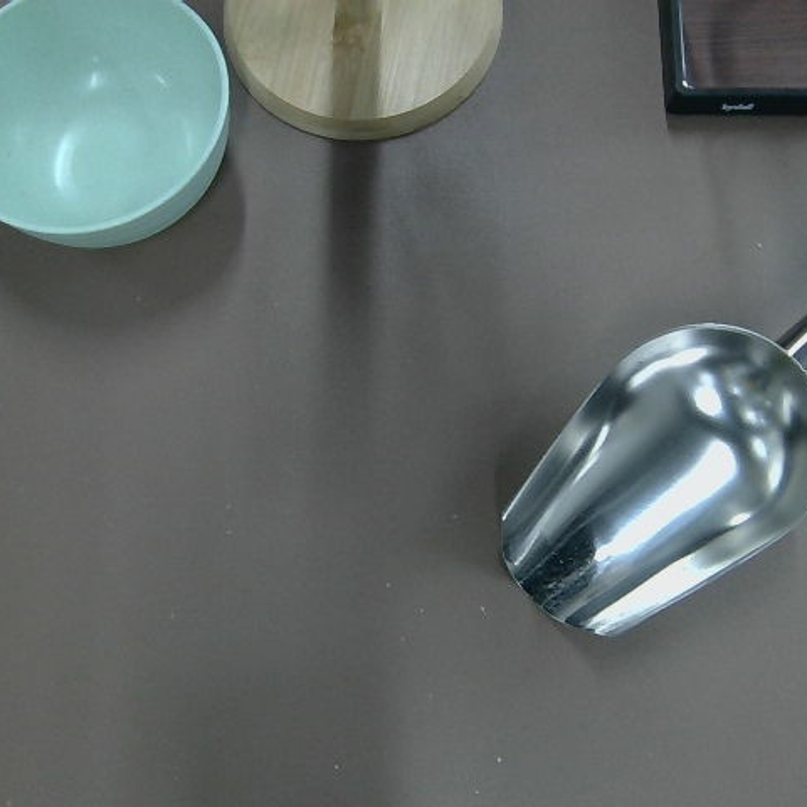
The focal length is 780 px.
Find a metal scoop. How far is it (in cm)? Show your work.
Position in the image: (695, 458)
Edges: (681, 330), (796, 526)
Apparent size = √((796 - 681)² + (526 - 330)²) = 227 px
True size ≈ 9.3 cm
Distance from the camera = focal length × true size / apparent size = 780 × 9.3 / 227 = 32.0 cm
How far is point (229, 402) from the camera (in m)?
0.38
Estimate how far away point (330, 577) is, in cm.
35.7
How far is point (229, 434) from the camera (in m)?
0.37
